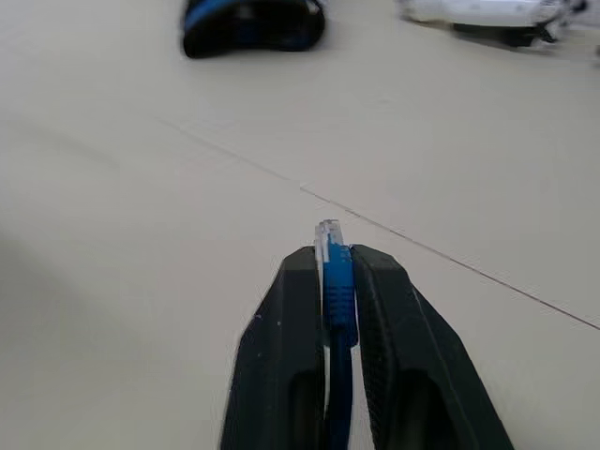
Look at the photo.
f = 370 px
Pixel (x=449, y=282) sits 17.6 cm from the camera.
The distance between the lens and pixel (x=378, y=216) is 20.6 cm.
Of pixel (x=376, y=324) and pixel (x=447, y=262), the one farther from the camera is pixel (x=447, y=262).
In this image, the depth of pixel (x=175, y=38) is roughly 38.2 cm.
